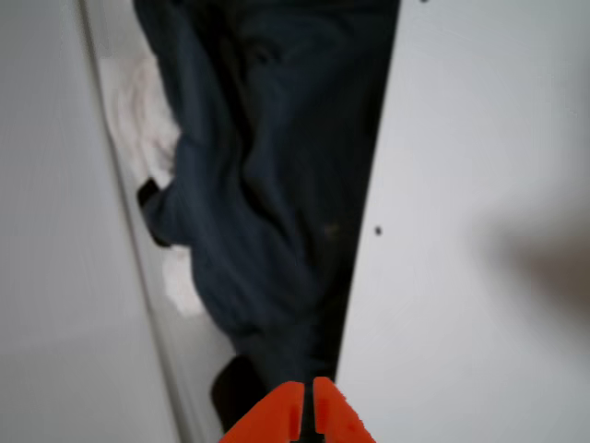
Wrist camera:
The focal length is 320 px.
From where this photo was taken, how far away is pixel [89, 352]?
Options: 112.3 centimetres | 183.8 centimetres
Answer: 112.3 centimetres
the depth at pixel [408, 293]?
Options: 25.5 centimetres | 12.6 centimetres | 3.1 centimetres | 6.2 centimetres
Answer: 25.5 centimetres
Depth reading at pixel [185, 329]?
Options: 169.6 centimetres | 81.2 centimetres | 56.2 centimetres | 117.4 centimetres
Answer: 117.4 centimetres
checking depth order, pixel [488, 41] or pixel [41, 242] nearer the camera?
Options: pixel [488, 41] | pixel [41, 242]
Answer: pixel [488, 41]
